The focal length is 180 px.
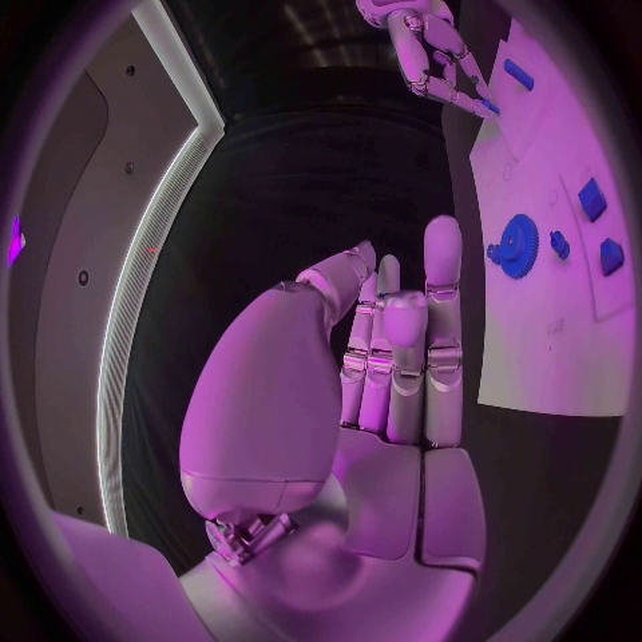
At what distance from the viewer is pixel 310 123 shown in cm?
85.3

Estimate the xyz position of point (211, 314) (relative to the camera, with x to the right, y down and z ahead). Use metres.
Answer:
(-0.545, -0.027, 0.797)

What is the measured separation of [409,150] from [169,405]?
1.690 m

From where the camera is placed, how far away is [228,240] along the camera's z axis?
0.851 m

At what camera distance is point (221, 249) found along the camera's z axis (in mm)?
854

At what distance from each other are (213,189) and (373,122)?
3.515 ft

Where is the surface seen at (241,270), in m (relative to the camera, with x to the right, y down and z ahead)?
(-0.382, -0.192, 0.792)

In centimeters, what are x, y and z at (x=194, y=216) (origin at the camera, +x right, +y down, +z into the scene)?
(-88.7, -58.8, 99.1)

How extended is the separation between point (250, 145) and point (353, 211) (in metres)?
0.916

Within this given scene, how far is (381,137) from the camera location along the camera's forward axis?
71.8cm

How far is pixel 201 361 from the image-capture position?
769 mm

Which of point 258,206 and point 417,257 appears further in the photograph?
point 258,206

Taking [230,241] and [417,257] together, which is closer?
[417,257]

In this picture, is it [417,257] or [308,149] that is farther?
[308,149]

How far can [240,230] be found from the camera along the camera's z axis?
838 millimetres

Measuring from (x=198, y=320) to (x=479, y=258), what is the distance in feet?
3.549

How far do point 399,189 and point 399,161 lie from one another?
15.0cm

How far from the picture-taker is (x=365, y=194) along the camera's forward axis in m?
0.691

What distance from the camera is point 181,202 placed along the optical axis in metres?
1.084

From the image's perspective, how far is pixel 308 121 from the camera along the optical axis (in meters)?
0.864

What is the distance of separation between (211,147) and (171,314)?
3.924ft
